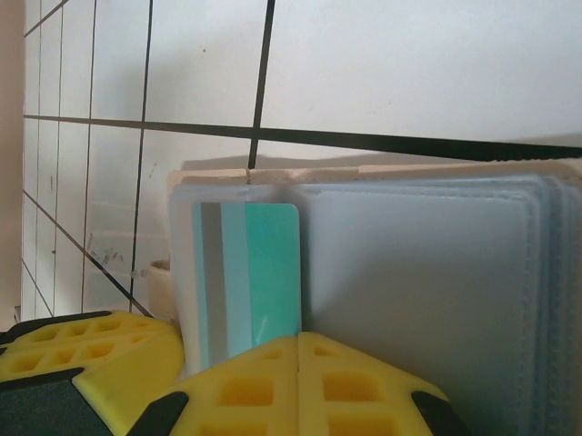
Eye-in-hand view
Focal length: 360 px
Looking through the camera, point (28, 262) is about 0.474 m away.
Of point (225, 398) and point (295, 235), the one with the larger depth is point (295, 235).
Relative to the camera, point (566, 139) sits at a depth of 0.062 m.
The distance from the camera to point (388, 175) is 0.087 m.
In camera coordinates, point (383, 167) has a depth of 0.088 m.
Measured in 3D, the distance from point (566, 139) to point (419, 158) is 0.027 m.
